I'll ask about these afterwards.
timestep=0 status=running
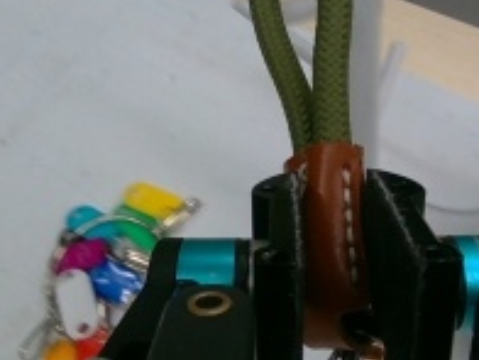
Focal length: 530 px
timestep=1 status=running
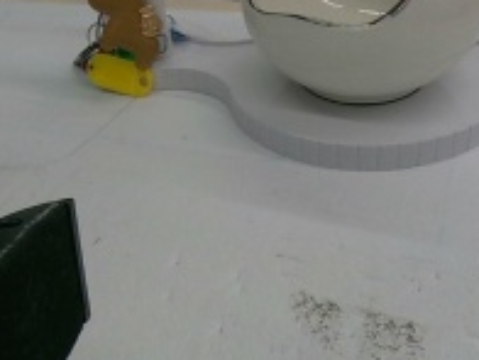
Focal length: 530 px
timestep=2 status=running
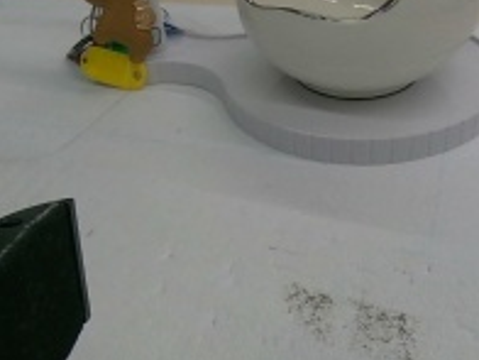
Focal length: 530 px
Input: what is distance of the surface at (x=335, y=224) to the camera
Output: approximately 235 millimetres
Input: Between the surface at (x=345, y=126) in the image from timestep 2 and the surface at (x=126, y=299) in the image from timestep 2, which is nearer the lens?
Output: the surface at (x=126, y=299) in the image from timestep 2
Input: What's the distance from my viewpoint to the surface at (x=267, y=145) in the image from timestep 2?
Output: approximately 289 millimetres
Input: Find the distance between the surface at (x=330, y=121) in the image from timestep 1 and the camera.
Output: approximately 281 millimetres
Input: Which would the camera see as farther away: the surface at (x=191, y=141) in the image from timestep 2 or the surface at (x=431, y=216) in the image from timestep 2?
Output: the surface at (x=191, y=141) in the image from timestep 2
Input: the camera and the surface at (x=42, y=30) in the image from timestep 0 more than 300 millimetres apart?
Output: yes
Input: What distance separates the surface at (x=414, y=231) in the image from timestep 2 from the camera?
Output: approximately 226 millimetres
